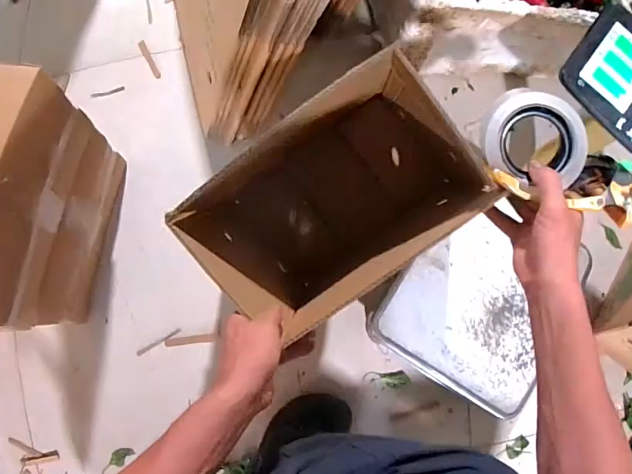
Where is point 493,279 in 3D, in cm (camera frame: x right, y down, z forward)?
(27.5, 6.1, 69.6)

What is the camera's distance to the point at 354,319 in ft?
2.526

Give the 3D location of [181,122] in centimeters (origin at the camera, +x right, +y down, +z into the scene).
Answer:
(-23.1, -20.5, 78.6)

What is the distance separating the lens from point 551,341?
0.376 m

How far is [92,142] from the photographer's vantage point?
601 millimetres

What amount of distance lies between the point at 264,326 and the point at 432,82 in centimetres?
58.9

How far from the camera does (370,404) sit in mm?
731

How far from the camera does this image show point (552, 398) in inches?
13.93

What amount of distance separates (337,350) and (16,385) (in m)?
0.582

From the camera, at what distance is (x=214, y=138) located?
0.769 m

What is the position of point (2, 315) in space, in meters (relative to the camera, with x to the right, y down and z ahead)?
(-0.352, 0.074, 0.441)

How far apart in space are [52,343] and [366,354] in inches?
21.36

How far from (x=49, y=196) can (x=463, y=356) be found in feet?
2.012

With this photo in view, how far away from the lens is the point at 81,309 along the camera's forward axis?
664 millimetres

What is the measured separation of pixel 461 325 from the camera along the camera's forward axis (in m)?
0.677

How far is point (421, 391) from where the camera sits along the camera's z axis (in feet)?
2.466
